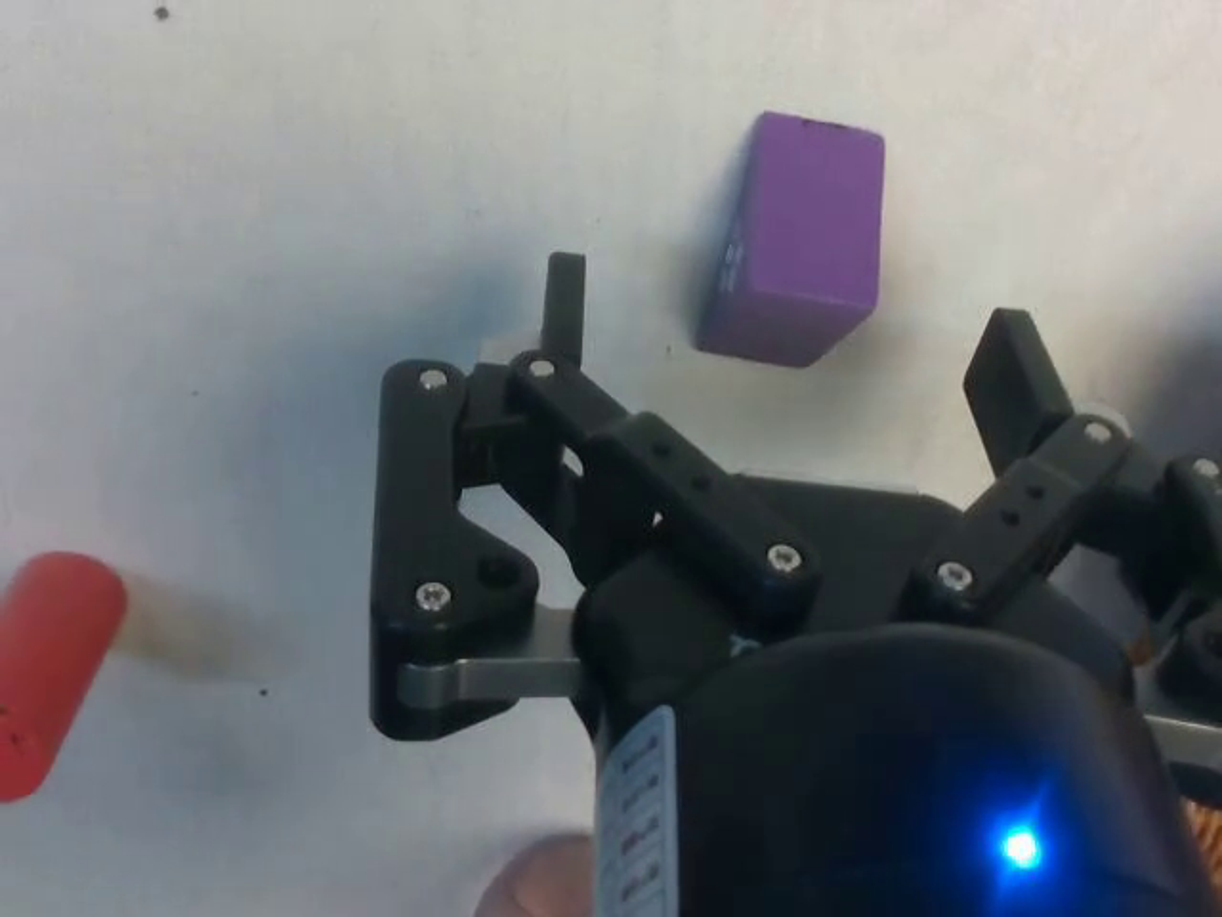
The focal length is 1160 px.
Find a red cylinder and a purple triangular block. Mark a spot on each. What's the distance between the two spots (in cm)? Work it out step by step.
Red cylinder: pixel (48, 660), depth ≈ 27.4 cm
Purple triangular block: pixel (791, 241), depth ≈ 24.6 cm
Gap across the image ≈ 19.3 cm
Depth gap = 27.4 − 24.6 = 2.8 cm
Straight-line distance = √(gap across the image² + depth gap²) = √(19.3² + 2.8²) = 19.5 cm
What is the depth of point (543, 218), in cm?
26.4
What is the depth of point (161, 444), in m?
0.290
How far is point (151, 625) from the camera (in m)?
0.320
